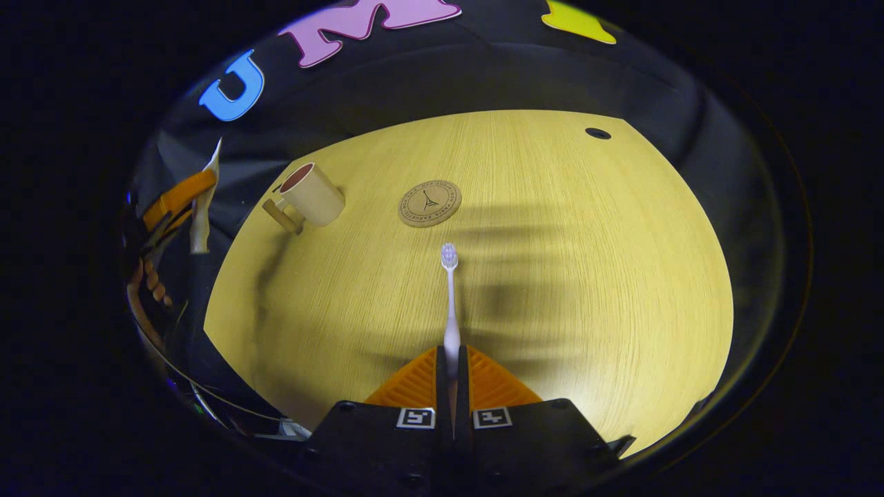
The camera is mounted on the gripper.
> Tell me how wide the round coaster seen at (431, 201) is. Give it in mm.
The round coaster seen at (431, 201): about 91 millimetres.
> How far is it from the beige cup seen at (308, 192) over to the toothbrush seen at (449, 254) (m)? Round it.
It's about 0.26 metres.
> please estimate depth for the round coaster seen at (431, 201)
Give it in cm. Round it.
The round coaster seen at (431, 201) sits about 30 centimetres away.
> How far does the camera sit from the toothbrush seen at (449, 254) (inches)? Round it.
The toothbrush seen at (449, 254) sits about 8 inches away.
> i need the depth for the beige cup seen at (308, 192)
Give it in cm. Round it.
It's 29 centimetres away.
